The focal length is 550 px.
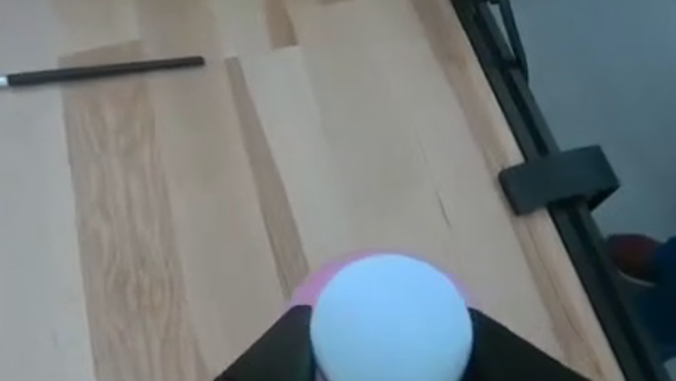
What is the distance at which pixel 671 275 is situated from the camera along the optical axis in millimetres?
1050

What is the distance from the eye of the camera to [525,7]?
1.39 meters

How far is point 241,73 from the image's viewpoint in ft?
1.04

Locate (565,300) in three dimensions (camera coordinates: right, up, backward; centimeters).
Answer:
(11.2, -5.4, -26.2)

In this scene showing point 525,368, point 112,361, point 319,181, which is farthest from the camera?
point 319,181

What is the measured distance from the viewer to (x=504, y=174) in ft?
0.93

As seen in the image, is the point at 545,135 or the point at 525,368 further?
the point at 545,135

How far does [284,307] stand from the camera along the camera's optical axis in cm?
25.7

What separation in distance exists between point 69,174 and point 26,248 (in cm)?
4.3

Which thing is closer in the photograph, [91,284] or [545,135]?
[91,284]

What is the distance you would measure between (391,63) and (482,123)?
64mm

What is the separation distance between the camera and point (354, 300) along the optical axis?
0.09 m

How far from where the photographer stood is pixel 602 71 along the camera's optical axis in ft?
4.33

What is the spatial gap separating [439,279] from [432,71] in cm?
24.5

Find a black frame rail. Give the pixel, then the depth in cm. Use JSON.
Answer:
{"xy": [515, 91], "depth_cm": 31.6}

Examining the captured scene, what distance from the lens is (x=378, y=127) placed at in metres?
0.30

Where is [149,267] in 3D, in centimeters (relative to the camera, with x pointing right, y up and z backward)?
(-9.1, -3.7, -26.4)

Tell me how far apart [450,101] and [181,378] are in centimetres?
20.3
